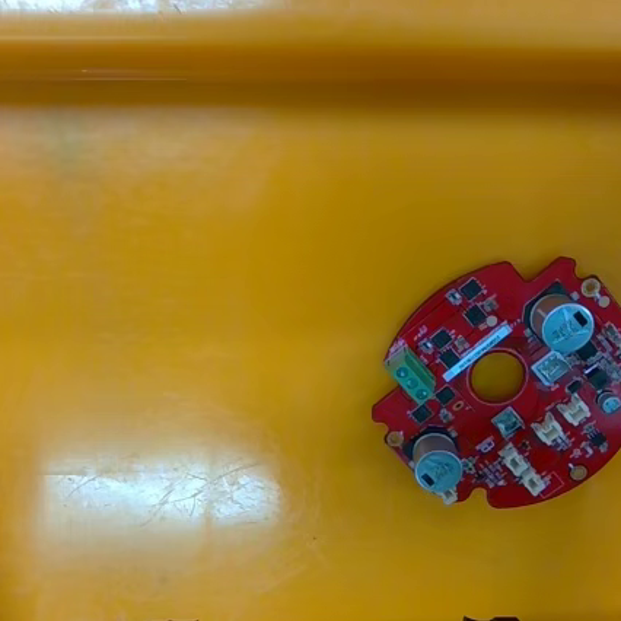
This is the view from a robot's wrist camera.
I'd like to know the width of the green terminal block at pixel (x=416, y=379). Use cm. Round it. 1cm.
